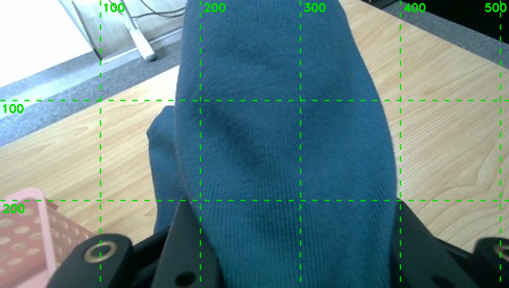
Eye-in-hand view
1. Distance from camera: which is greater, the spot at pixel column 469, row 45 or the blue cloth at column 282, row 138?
spot at pixel column 469, row 45
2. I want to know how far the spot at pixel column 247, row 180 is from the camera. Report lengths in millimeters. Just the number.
63
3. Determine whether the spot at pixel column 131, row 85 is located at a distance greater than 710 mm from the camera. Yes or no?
Yes.
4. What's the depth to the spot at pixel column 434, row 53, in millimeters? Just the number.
372
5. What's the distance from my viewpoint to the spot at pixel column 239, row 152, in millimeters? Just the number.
65
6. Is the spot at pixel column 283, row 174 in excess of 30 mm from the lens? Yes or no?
Yes.
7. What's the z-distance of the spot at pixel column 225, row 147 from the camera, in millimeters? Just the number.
67
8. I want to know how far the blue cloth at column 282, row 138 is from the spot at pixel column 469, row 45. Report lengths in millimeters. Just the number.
1569
